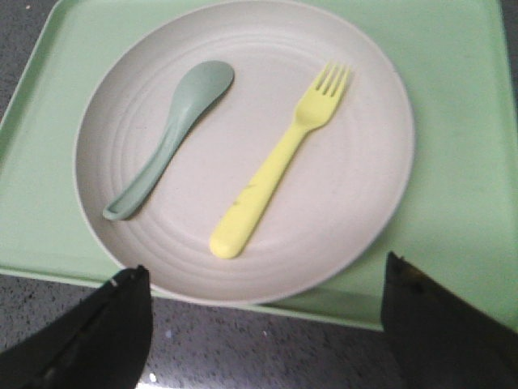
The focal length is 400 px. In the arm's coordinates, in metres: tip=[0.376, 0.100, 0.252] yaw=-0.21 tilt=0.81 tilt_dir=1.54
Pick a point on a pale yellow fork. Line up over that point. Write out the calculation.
Pale yellow fork: pixel (275, 174)
Spot straight below the gripper: (308, 334)
Offset right in the image ≈ -0.014 m
Offset up in the image ≈ 0.098 m
Image right, in the arm's axes = (cos(yaw), sin(yaw)) = (cos(-0.21), sin(-0.21)) = (0.978, -0.208)
Image up, in the arm's axes = (-sin(yaw), cos(yaw)) = (0.208, 0.978)
Move = offset right · image right + offset up · image up = -0.014 · (0.978, -0.208) + 0.098 · (0.208, 0.978) = (0.007, 0.099) m
Goal = tip + move = (0.376, 0.100) + (0.007, 0.099) = (0.383, 0.199) m
Distance to move = √(0.007² + 0.099²) = 0.099 m
Already lined up (within 0.02 m)? 0.099 ≥ 0.02, so no
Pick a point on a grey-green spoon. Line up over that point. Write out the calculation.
Grey-green spoon: pixel (171, 138)
Spot straight below the gripper: (308, 334)
Offset right in the image ≈ -0.089 m
Offset up in the image ≈ 0.133 m
Image right, in the arm's axes = (cos(yaw), sin(yaw)) = (cos(-0.21), sin(-0.21)) = (0.978, -0.208)
Image up, in the arm's axes = (-sin(yaw), cos(yaw)) = (0.208, 0.978)
Move = offset right · image right + offset up · image up = -0.089 · (0.978, -0.208) + 0.133 · (0.208, 0.978) = (-0.059, 0.149) m
Goal = tip + move = (0.376, 0.100) + (-0.059, 0.149) = (0.317, 0.249) m
Distance to move = √((-0.059)² + 0.149²) = 0.160 m
Already lined up (within 0.02 m)? 0.160 ≥ 0.02, so no
